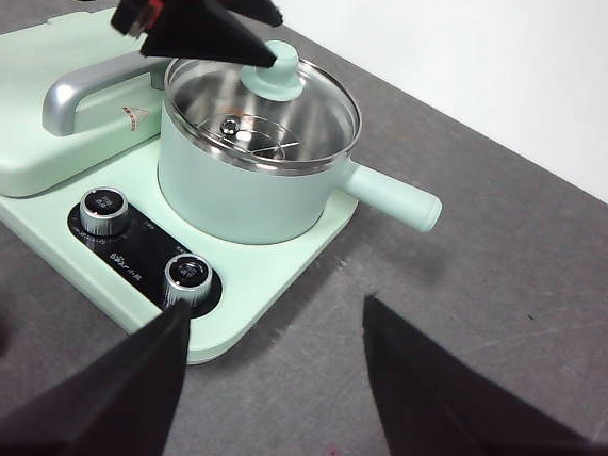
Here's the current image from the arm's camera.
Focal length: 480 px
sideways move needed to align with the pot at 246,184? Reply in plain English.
Measured left/right from the fingertips, the pot at 246,184 sits 0.021 m left.

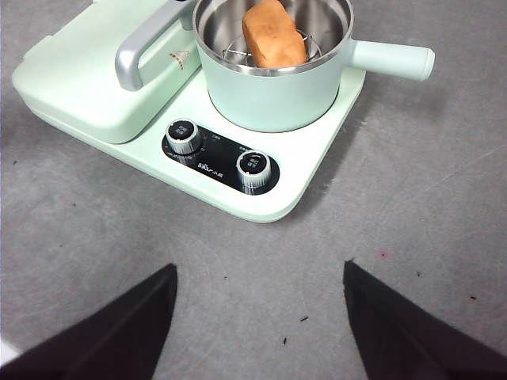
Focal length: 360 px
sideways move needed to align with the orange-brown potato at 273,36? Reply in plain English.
Measured left/right from the fingertips, the orange-brown potato at 273,36 sits 0.013 m right.

